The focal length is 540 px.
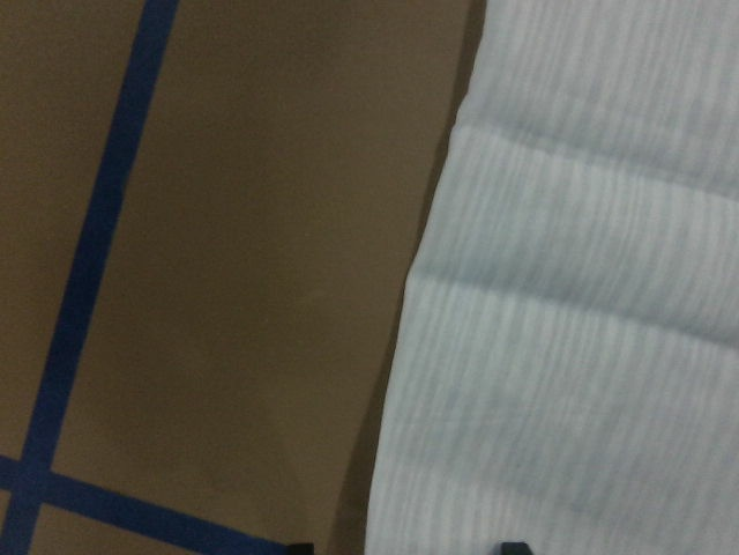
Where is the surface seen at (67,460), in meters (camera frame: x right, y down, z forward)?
(-0.089, 0.053, 0.157)

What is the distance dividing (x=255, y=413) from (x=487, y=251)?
80 mm

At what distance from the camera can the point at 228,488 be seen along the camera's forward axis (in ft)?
0.506

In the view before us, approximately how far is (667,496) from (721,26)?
12.9 cm

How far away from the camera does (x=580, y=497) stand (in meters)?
0.148

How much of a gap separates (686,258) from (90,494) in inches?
7.10

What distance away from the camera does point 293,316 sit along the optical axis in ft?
0.502

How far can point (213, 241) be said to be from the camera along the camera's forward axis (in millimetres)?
154

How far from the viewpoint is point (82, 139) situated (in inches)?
6.15

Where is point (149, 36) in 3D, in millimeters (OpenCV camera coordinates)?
(-64, -71, 155)

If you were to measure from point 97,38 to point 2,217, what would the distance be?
59 millimetres

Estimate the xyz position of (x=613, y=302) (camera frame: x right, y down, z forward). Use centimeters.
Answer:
(6.6, 0.6, 14.6)

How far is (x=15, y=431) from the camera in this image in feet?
0.517

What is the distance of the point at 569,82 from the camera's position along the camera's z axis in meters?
0.147

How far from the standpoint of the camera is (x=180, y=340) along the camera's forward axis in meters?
0.155

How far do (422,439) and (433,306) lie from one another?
37mm

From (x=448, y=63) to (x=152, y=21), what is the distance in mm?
86

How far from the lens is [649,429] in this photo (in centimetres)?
14.6
